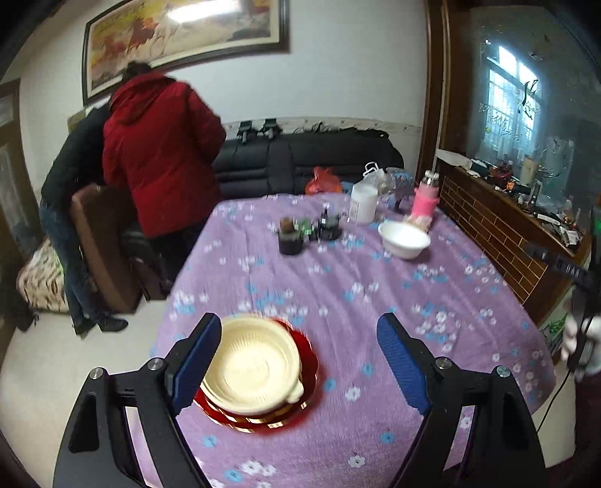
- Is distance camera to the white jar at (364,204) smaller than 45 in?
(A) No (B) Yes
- (B)
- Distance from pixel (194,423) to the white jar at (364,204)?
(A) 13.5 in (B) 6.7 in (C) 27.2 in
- (C)
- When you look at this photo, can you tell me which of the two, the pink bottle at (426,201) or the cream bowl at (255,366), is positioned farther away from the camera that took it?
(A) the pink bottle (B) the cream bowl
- (A)
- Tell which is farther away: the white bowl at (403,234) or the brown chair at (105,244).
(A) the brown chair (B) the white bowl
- (A)
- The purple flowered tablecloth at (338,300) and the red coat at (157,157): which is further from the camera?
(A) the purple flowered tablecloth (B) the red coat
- (B)
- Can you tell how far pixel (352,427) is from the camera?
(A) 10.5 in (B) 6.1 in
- (A)
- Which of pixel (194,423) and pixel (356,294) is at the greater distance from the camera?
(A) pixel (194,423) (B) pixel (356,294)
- (B)
